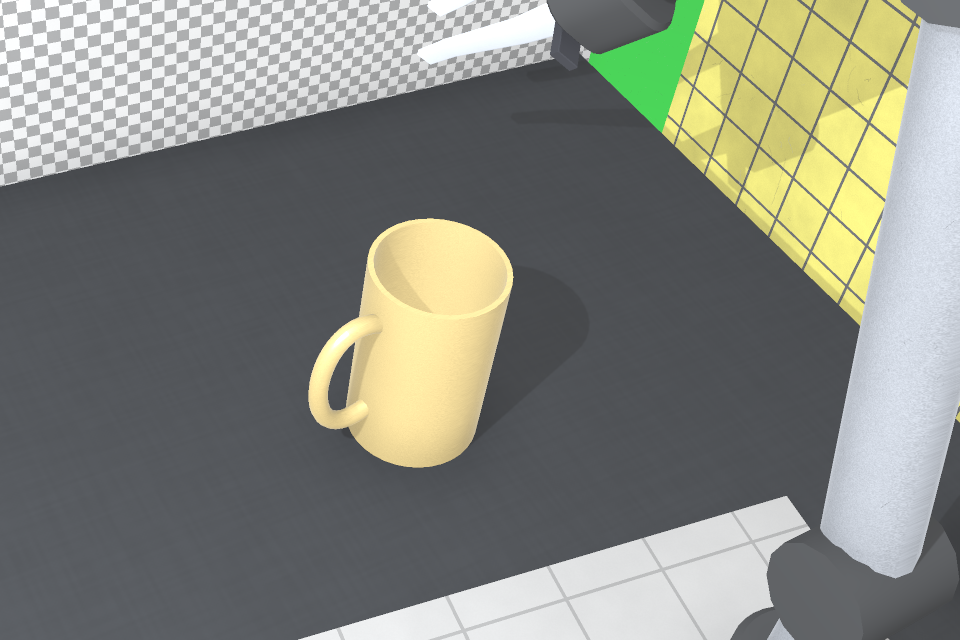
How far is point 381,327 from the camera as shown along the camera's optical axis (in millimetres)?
683

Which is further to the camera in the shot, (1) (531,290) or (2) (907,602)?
(1) (531,290)

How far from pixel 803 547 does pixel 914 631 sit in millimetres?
183

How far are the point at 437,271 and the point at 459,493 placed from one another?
12.0cm

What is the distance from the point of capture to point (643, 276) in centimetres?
88.9

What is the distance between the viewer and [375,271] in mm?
711

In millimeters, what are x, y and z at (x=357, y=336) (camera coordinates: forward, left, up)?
(675, 60, -8)

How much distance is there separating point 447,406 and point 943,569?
25.8cm

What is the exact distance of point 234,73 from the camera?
889 millimetres

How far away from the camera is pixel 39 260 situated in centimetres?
80.9

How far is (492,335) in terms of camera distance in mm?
696

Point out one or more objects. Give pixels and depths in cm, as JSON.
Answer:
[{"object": "mug", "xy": [416, 351], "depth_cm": 68.2}]

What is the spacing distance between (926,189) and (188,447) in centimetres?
41.4

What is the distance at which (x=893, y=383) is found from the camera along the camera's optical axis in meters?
0.523

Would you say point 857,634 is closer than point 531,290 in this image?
Yes

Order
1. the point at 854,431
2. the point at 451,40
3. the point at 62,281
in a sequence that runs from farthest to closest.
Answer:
the point at 62,281
the point at 451,40
the point at 854,431

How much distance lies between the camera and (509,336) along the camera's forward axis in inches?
32.64

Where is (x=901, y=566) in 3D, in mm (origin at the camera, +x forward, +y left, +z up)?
(571, -176, -103)
